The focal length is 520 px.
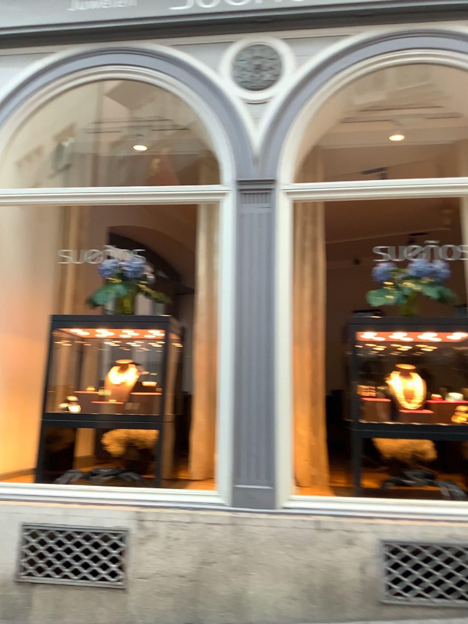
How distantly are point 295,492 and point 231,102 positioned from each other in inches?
104

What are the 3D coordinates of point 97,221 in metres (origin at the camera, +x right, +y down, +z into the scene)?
(-1.22, -0.75, 4.64)

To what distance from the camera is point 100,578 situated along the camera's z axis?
3053mm

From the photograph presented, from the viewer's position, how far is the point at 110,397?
3.87m

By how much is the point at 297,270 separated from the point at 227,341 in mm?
657

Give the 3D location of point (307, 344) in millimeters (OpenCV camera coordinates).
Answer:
(472, 245, 3285)

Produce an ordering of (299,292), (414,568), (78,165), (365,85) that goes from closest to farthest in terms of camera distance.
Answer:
(414,568) → (299,292) → (365,85) → (78,165)

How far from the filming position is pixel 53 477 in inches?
151

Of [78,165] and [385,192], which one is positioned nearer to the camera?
[385,192]

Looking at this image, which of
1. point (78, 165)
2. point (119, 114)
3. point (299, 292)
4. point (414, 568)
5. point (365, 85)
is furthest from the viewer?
point (78, 165)

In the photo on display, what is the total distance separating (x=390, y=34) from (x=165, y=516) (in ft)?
11.6

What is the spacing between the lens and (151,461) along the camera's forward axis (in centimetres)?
427

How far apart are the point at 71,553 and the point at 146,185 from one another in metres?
3.01

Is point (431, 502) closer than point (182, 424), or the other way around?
point (431, 502)

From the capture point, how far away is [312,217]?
345 centimetres

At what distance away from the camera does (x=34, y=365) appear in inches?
175

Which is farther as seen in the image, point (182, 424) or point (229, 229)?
point (182, 424)

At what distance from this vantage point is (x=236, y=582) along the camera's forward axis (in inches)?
117

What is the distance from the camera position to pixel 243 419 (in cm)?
324

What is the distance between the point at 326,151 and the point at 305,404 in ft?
7.83

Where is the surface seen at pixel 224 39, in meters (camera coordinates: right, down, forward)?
(-0.06, -1.93, 3.73)

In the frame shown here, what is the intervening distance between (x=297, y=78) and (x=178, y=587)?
3371 mm

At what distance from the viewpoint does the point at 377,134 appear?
430 centimetres
